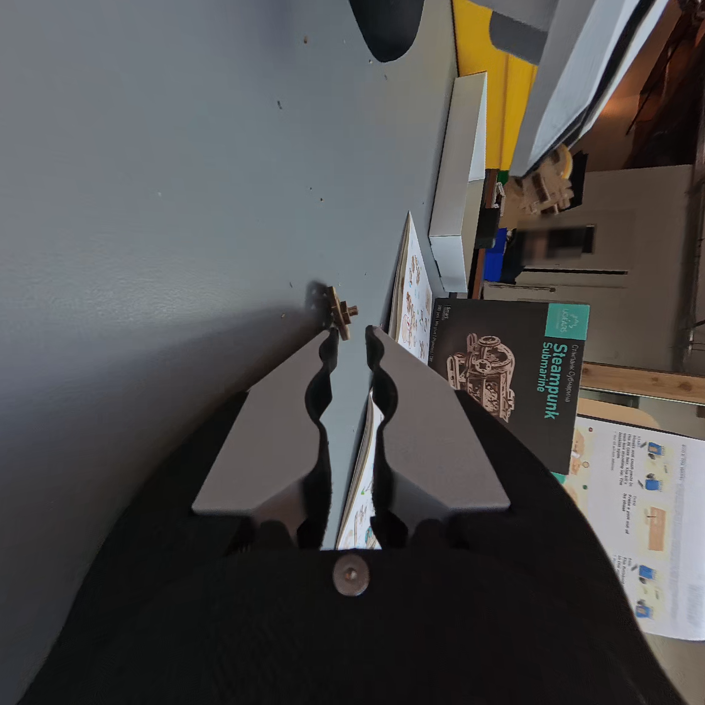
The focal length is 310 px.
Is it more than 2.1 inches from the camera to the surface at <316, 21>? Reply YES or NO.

YES

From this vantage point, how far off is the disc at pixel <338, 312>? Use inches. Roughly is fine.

roughly 6 inches

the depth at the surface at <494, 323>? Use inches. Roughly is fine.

roughly 15 inches

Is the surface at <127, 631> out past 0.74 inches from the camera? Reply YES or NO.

YES

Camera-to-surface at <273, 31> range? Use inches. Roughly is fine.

roughly 4 inches

